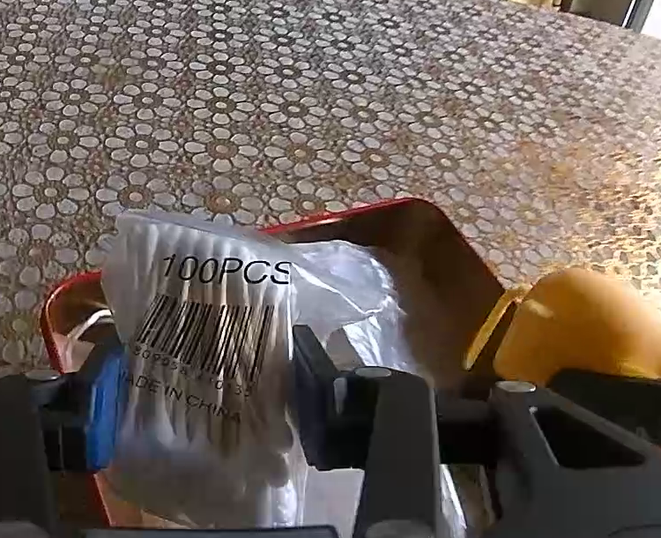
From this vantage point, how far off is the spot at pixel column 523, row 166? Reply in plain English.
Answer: It's 0.445 m away.
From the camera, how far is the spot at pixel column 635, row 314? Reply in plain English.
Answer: Estimated at 0.166 m.
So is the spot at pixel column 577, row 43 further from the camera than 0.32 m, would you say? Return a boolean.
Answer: true
